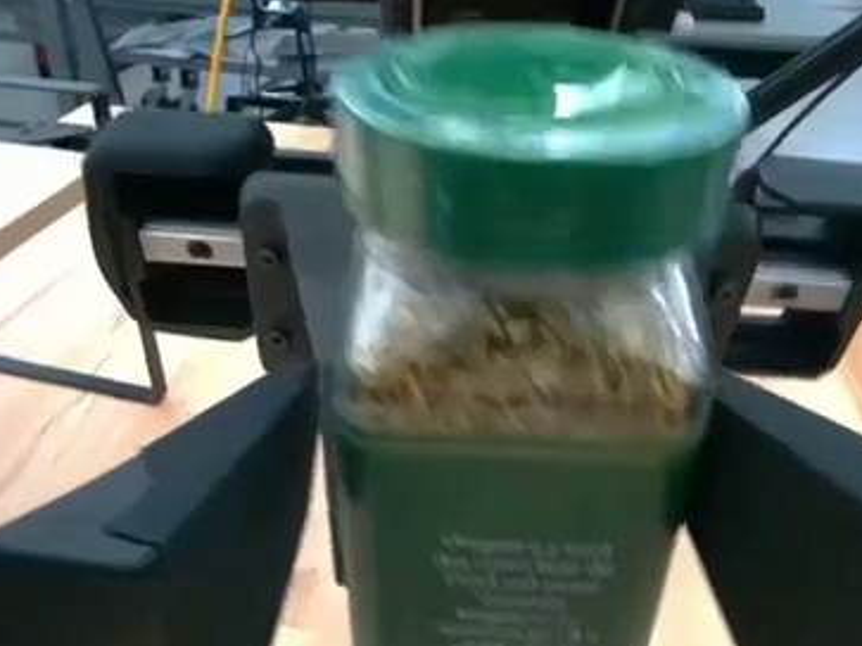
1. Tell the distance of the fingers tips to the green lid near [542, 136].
2.1 inches
